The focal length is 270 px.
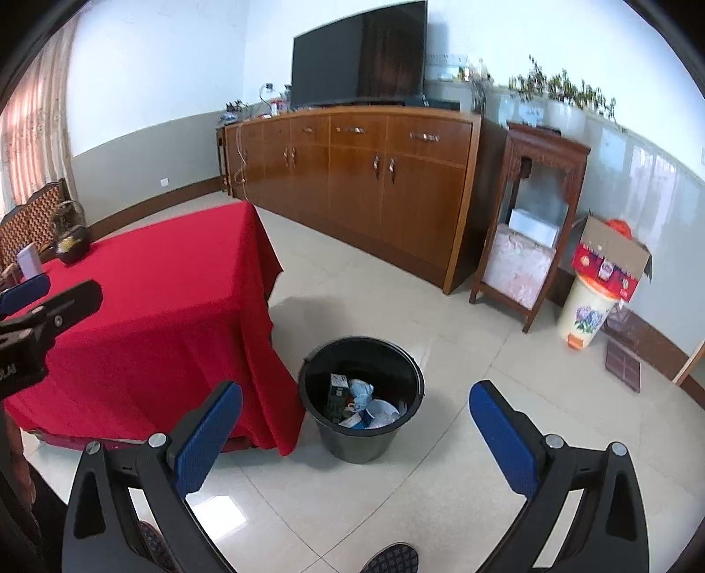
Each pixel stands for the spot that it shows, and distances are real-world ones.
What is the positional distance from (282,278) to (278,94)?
197.2cm

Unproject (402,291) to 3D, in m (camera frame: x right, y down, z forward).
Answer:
(0.206, -0.057, 1.172)

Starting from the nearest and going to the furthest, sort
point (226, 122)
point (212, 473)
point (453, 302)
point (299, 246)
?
point (212, 473) < point (453, 302) < point (299, 246) < point (226, 122)

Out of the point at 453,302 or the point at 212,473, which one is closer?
the point at 212,473

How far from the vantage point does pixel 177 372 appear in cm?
36.5

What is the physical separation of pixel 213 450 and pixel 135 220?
319.4cm

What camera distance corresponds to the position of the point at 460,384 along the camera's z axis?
78.2 centimetres

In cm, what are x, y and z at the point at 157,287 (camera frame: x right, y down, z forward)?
(-33.3, -2.9, 36.6)

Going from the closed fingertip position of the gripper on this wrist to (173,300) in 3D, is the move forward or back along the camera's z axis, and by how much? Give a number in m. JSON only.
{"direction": "forward", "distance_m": 0.209}

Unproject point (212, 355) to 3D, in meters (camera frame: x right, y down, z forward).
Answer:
(-0.215, 0.077, 0.364)

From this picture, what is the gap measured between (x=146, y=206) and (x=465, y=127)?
2978 millimetres

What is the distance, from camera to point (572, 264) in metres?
0.819

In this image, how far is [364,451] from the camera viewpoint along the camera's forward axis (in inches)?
19.92

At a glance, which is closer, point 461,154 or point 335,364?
point 335,364

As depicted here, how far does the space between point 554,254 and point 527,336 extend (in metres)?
0.352

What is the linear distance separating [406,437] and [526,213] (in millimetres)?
1034

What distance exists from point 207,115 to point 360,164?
229.9 cm

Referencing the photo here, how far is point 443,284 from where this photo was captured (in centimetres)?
117.0

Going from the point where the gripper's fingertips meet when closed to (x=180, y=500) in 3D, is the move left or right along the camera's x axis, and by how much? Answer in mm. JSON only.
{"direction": "left", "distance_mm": 44}

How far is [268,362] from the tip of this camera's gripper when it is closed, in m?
0.320

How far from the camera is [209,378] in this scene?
0.391m

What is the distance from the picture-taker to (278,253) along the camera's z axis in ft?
4.652

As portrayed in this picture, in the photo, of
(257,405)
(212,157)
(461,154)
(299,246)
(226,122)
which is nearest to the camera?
(257,405)

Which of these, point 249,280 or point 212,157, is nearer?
point 249,280

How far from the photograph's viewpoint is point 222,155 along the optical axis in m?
2.333

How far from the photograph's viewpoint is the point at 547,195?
0.965 metres

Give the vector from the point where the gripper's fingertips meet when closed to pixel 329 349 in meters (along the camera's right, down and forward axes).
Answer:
(-0.056, 0.061, 0.453)
